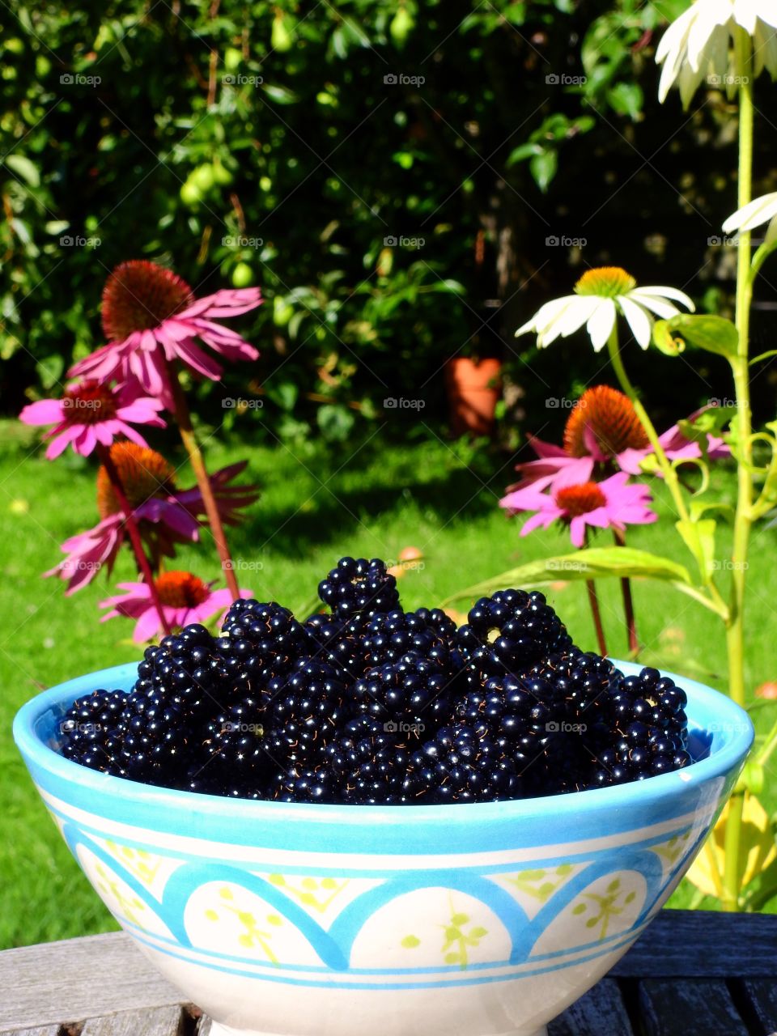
- the coneflower center cone @ (141, 299) depth value: 61.6 cm
- pixel (196, 841) depth from viewpoint: 33.6 cm
- nearest pick (the flower stem @ (742, 463), pixel (67, 784)): Pixel (67, 784)
- the bowl rim range from camera: 32.5 cm
